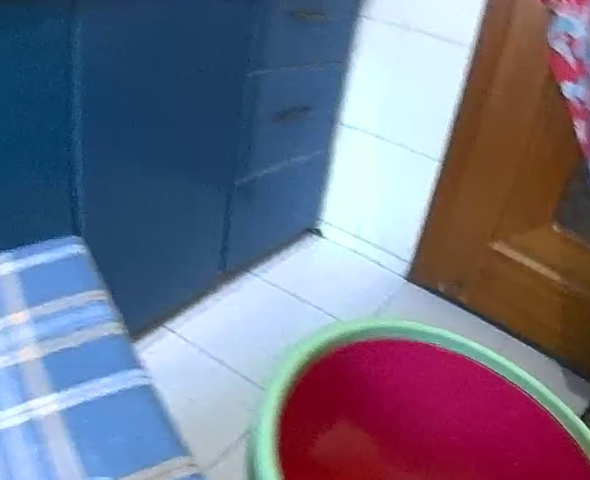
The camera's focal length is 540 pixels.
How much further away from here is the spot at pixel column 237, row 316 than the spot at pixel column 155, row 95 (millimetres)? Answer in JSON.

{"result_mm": 347}

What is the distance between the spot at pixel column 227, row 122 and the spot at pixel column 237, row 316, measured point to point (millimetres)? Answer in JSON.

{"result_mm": 438}

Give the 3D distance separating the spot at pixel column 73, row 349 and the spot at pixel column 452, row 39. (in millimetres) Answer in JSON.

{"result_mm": 1123}

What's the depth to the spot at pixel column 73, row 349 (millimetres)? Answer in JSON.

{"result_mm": 299}

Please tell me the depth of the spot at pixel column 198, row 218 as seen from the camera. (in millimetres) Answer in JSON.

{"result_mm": 1095}

